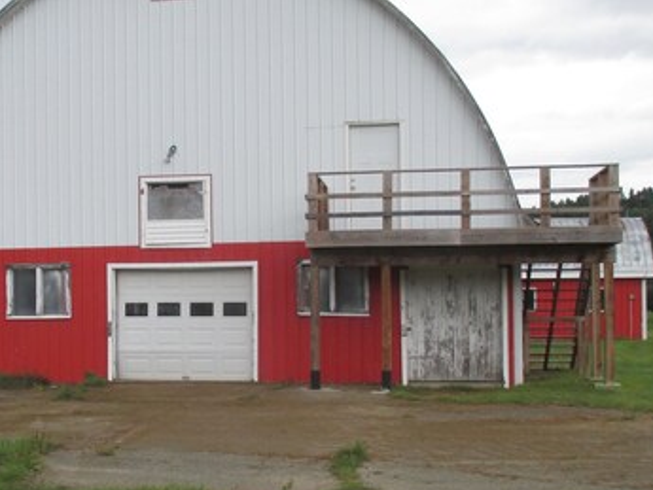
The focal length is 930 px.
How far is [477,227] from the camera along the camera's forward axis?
17838 mm

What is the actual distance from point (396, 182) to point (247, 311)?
3.83 m

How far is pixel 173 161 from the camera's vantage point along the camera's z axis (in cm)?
1865

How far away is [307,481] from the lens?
8641mm

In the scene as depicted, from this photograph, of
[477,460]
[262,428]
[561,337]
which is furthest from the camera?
[561,337]

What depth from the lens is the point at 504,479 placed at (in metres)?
8.92

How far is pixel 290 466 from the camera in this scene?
371 inches

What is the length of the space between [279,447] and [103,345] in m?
8.97

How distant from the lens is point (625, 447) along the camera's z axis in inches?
421

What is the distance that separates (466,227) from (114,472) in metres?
9.00

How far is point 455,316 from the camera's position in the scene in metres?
17.9

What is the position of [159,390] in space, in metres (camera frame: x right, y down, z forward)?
(-3.05, 2.67, 16.84)

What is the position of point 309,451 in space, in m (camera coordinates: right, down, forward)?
(-0.19, 2.29, 10.30)

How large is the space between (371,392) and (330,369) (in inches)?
69.4

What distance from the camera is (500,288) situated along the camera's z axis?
710 inches

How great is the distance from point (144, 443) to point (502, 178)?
32.8 feet

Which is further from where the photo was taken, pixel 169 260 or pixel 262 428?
pixel 169 260

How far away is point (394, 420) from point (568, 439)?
2.50 m

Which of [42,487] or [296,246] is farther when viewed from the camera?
[296,246]

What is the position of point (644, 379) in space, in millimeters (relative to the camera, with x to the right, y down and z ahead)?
(6060, 2599, 18548)

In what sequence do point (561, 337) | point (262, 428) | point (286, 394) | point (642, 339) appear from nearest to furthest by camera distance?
point (262, 428) → point (286, 394) → point (561, 337) → point (642, 339)

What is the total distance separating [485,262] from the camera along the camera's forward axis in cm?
1687

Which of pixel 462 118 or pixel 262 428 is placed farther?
pixel 462 118
